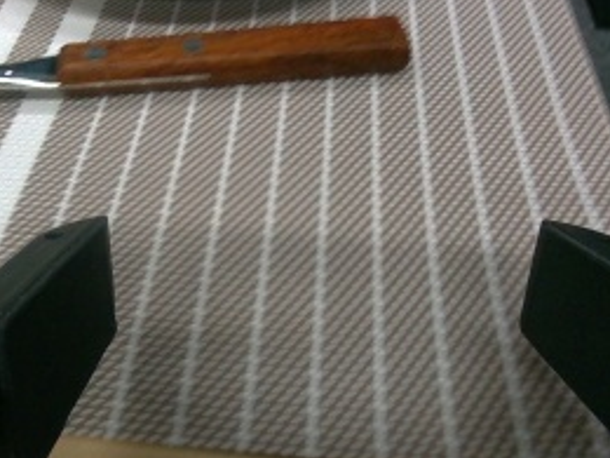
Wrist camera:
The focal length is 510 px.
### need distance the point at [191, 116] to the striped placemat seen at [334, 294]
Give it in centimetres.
Roughly 6.4 centimetres.

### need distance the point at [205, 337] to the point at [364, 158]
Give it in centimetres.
Roughly 6.1 centimetres.

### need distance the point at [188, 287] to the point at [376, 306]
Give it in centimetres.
Roughly 4.2 centimetres.

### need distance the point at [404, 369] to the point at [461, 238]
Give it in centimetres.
Roughly 3.5 centimetres.

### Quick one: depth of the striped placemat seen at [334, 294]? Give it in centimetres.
About 11.4 centimetres from the camera.

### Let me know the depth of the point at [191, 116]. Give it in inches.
Somewhere near 5.5 inches.

